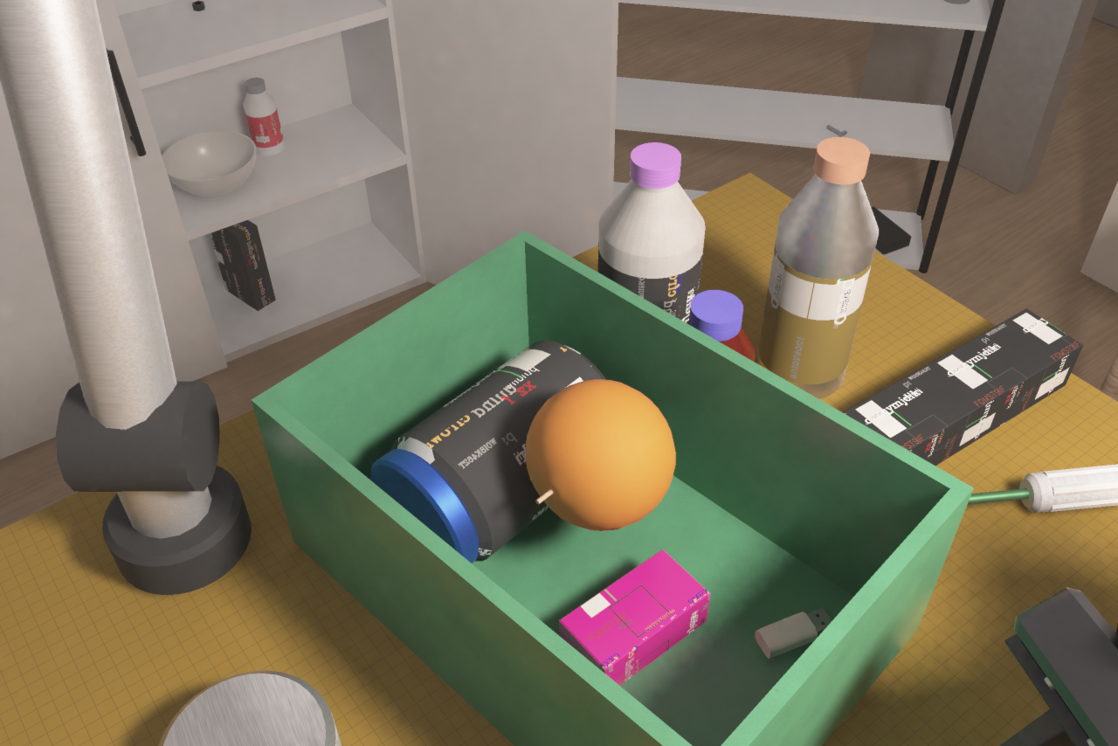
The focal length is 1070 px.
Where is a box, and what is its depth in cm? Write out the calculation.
Location: (637, 618)
Opposite edges: (611, 583), (663, 652)
Apparent size = sqrt((663 - 611)^2 + (652 - 583)^2) = 86 px
True size ≈ 4.5 cm
Depth = focal length * true size / apparent size = 1070 * 4.5 / 86 = 56.0 cm
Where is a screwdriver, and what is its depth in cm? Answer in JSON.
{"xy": [1061, 490], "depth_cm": 62.9}
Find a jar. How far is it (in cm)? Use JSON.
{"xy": [480, 452], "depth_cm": 57.5}
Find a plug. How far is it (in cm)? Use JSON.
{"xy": [791, 632], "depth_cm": 57.3}
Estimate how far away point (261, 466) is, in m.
0.681
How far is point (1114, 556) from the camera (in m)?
0.622
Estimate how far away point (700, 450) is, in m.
0.633
